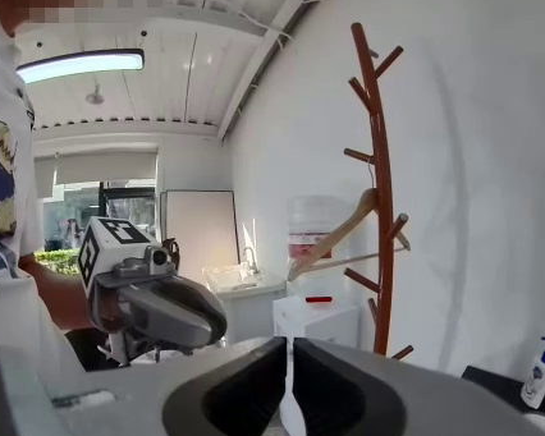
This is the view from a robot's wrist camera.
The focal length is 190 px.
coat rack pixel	[381, 184]
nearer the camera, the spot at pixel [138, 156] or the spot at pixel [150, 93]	The spot at pixel [150, 93].
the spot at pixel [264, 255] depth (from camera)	5.8 feet.
